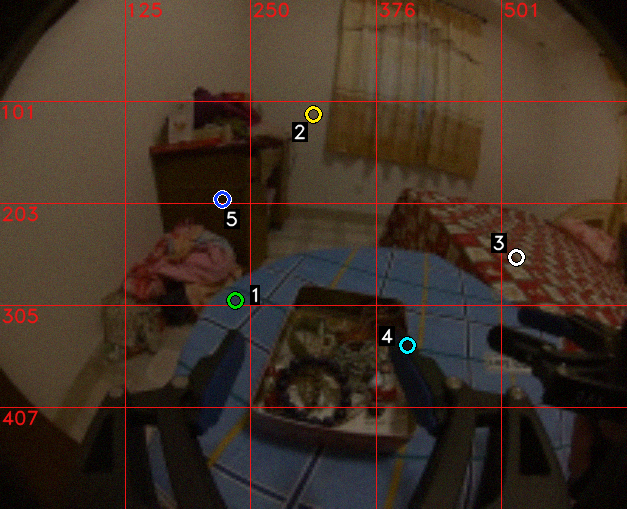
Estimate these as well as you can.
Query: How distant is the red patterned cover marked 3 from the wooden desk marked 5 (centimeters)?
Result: 127.8 cm
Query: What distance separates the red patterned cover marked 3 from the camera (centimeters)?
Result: 57.0 cm
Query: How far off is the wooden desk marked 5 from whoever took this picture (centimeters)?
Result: 112.0 cm
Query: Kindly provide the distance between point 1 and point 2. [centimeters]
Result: 204.9 cm
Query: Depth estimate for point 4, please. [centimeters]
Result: 9.8 cm
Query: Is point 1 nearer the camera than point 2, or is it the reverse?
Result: point 1
